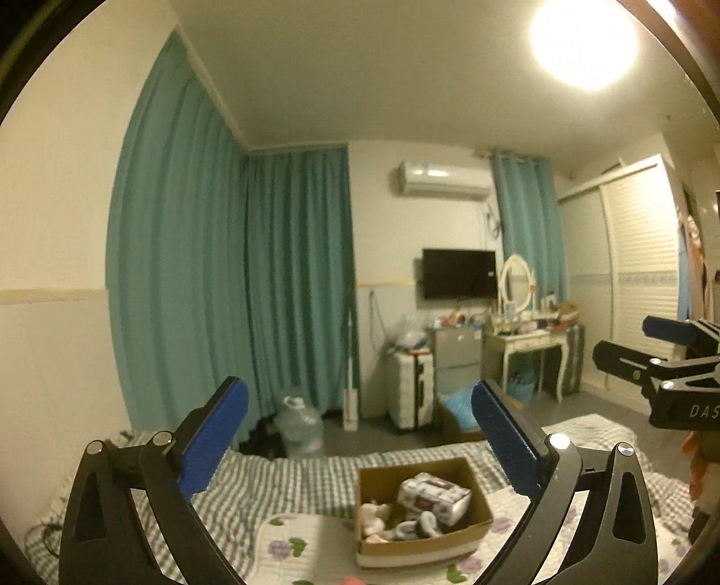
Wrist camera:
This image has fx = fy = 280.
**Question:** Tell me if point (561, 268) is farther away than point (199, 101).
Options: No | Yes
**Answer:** Yes

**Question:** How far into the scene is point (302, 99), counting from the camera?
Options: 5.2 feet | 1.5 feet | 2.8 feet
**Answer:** 5.2 feet

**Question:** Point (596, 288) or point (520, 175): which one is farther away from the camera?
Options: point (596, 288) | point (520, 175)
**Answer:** point (520, 175)

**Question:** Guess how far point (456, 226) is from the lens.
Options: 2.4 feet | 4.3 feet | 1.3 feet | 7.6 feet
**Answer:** 7.6 feet

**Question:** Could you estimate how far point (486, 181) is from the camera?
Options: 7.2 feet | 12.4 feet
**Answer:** 7.2 feet

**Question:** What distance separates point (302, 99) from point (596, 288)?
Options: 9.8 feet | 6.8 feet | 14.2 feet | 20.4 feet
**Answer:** 9.8 feet

